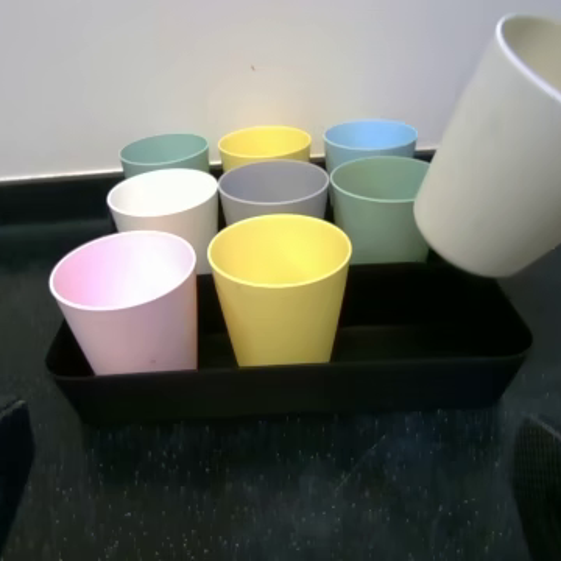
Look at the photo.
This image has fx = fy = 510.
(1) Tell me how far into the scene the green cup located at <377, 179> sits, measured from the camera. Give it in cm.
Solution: 35.6 centimeters
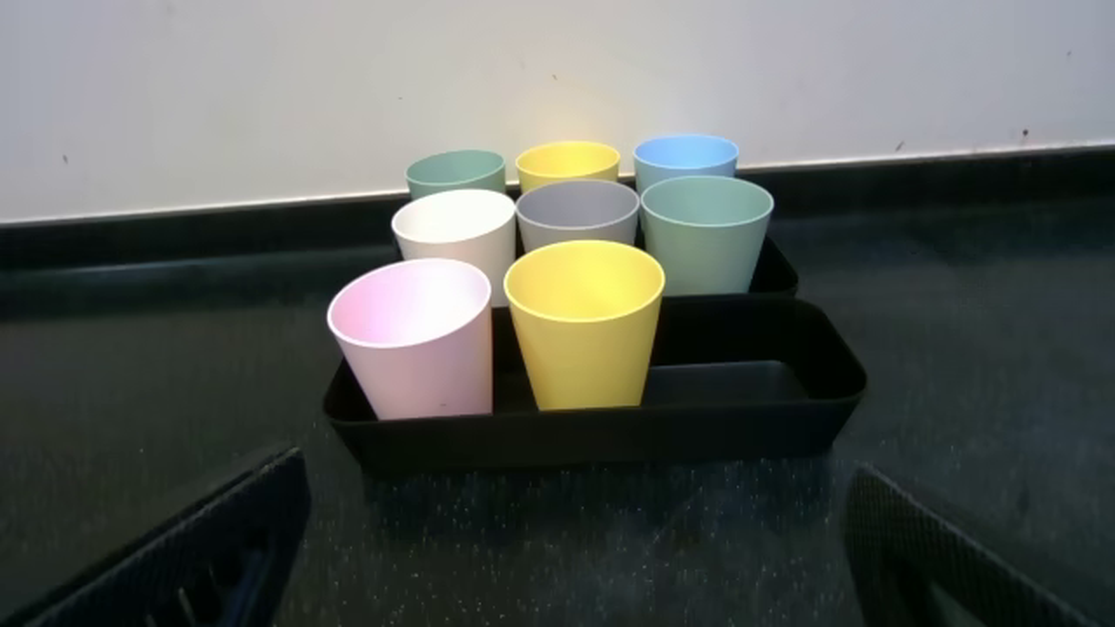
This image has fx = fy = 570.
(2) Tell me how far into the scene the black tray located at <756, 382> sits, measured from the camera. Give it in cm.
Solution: 32.2 centimeters
